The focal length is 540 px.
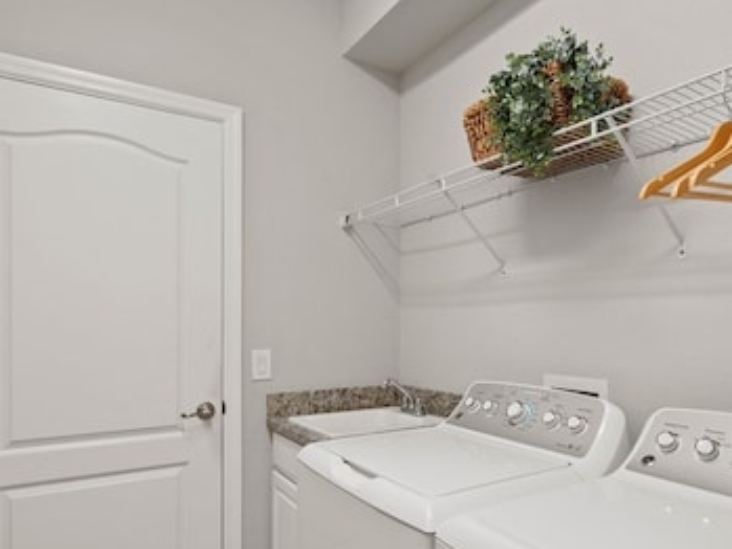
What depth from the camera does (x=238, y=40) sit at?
238cm

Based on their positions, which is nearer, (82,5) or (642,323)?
(642,323)

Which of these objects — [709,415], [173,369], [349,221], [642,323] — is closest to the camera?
[709,415]

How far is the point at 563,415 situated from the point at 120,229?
163 cm

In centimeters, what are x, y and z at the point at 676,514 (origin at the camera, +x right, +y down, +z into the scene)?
(54, 41, 84)

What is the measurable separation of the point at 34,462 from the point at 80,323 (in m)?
0.47

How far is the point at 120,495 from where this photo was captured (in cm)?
197

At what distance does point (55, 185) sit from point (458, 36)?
5.19 ft

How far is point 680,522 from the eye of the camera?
2.65 feet

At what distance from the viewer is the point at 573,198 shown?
1.67 m

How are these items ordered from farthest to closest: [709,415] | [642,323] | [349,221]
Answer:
[349,221]
[642,323]
[709,415]

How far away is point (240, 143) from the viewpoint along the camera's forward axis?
7.52ft

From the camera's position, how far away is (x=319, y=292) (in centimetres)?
243

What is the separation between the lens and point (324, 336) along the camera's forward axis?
2417 millimetres

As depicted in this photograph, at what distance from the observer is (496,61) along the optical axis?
80.7 inches

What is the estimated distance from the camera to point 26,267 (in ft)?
6.33

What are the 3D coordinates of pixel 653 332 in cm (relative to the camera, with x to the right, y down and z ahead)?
(78, 16, 138)

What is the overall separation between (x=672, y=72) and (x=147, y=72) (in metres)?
1.79

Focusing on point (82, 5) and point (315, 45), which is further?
point (315, 45)

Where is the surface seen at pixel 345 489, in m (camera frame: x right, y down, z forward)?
(-0.04, 0.48, 1.17)

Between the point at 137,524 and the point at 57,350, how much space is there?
67 cm

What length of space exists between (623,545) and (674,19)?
4.45 ft
